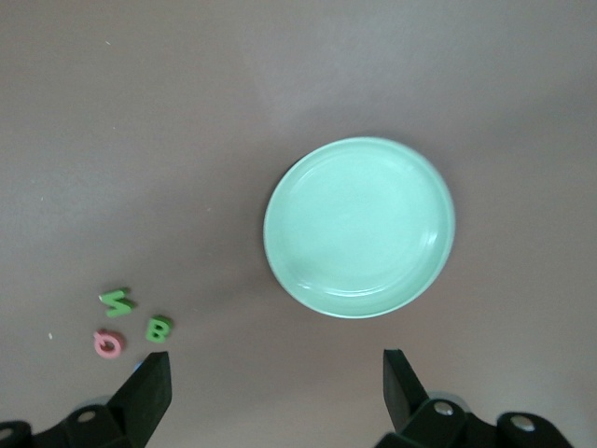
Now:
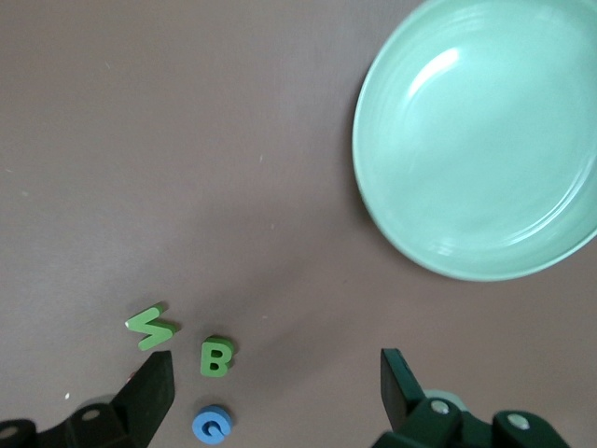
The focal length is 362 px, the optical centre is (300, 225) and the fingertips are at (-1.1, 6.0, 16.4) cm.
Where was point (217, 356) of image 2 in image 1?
[159, 329]
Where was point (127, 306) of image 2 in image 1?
[102, 285]
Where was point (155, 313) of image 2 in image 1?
[121, 294]
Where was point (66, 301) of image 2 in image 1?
[58, 275]
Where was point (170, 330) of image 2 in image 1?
[129, 307]
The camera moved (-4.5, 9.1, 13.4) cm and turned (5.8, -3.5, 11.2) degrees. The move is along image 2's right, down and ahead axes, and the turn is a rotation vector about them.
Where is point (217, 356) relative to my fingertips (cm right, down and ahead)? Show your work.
In image 1: (159, 329)
Lens distortion: small
Corrected for the turn = (159, 329) rotated by (-5.8, 3.5, -11.2) degrees = (206, 391)
Shift in y = 391 - 356 = 35 px
Pixels from centre = 391 - 225 = 166 px
Depth = (focal length · move down - pixels from centre · move ahead) / shift = (362 · 9.1 - 166 · 13.4) / 35 = (3294.2 - 2224.4) / 35 = 1069.8 / 35 = 30.6 cm
Right of the camera = (x - centre x) · depth / focal length = (217 - 300) · 30.6 / 362 = -7.0 cm
Down from the camera = (y - centre y) · depth / focal length = (356 - 225) · 30.6 / 362 = 11.1 cm
From the fingertips = (right, down, depth) - fingertips = (-7.0, 11.1, 30.6) - (-1.1, 6.0, 16.4) = (-5.9, 5.1, 14.2) cm
If I closed now, would that point be between the fingertips? no
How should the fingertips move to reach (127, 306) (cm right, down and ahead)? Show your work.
In image 1: (102, 285)
Lens distortion: small
Corrected for the turn = (102, 285) rotated by (-5.8, 3.5, -11.2) degrees = (144, 356)
Shift in y = 356 - 306 = 50 px
Pixels from centre = 356 - 225 = 131 px
Depth = (focal length · move down - pixels from centre · move ahead) / shift = (362 · 9.1 - 131 · 13.4) / 50 = (3294.2 - 1755.4) / 50 = 1538.8 / 50 = 30.8 cm
Right of the camera ≈ -14.9 cm
Down from the camera ≈ 6.9 cm
From the fingertips = (right, down, depth) - fingertips = (-14.9, 6.9, 30.8) - (-1.1, 6.0, 16.4) = (-13.8, 0.9, 14.4) cm
If I closed now, would that point be between the fingertips? no
